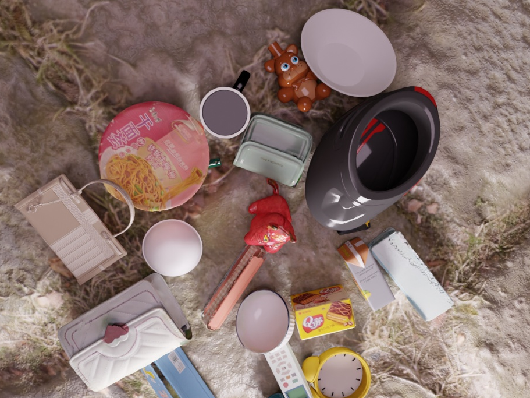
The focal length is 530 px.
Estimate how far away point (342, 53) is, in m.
0.893
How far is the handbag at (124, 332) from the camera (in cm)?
95.5
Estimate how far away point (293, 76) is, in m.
0.887
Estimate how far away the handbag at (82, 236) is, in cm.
89.1
